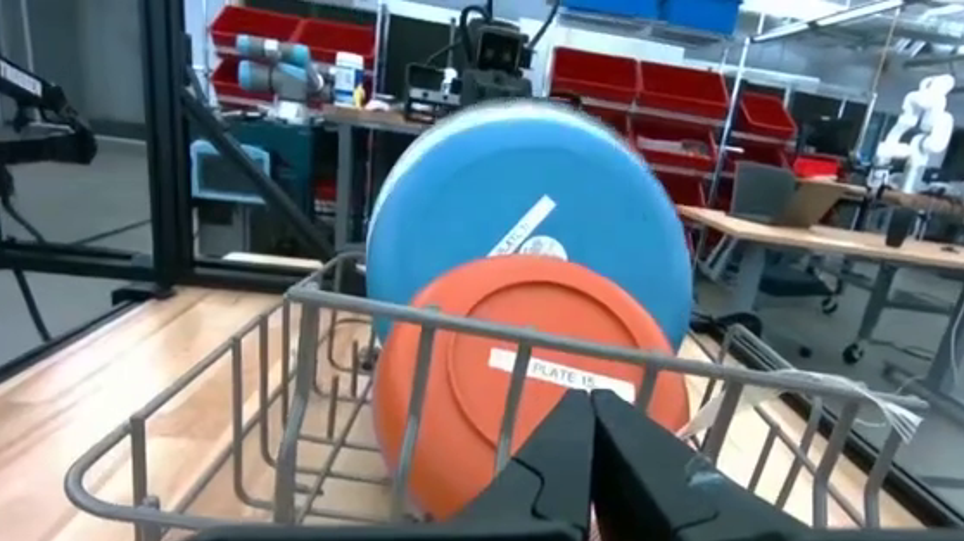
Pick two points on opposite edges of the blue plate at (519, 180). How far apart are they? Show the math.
Real size ≈ 24.1 cm
Edges: (384, 188), (682, 235)
Size in the image = √((682 − 384)² + (235 − 188)²) = 302 px
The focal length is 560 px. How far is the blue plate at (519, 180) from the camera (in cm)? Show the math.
Depth = focal length × real size / size in the image = 560 × 24.1 / 302 = 44.7 cm
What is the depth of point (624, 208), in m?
0.445
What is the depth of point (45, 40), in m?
4.213
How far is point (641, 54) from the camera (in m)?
3.632
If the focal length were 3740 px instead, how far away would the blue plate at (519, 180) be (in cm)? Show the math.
Depth = focal length × real size / size in the image = 3740 × 24.1 / 302 = 298.5 cm
